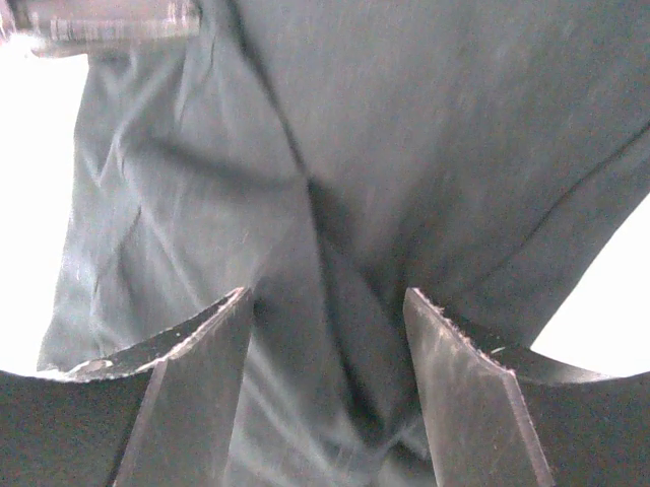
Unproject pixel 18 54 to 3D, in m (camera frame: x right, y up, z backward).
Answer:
(-0.135, 0.082, -0.176)

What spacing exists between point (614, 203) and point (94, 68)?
30.1 cm

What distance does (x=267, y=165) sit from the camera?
187 mm

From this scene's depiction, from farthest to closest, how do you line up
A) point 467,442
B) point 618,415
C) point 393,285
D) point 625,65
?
point 393,285, point 625,65, point 467,442, point 618,415

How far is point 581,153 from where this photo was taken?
13.1 centimetres

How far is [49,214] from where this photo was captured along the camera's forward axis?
32.4cm

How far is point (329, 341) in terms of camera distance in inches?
6.35

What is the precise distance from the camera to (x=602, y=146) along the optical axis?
0.13m

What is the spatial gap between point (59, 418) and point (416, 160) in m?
0.14

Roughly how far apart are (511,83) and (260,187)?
110mm

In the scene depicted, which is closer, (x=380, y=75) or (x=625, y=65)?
(x=625, y=65)

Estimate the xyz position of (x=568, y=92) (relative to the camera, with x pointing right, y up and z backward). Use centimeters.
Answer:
(7.9, 4.9, -13.0)

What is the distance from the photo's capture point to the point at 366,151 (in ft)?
0.55

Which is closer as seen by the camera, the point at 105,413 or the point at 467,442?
the point at 105,413

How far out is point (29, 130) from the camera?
0.33m

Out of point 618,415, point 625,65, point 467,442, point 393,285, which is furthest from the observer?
point 393,285

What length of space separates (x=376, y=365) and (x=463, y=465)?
65 millimetres

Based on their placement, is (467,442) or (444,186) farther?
(444,186)

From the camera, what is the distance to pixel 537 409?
0.203 feet

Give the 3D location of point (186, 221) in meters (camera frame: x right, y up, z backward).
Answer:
(-0.072, 0.011, -0.205)

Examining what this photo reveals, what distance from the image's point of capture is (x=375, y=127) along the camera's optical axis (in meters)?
0.17

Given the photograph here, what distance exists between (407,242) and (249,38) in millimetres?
127

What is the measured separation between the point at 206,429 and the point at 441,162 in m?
0.12
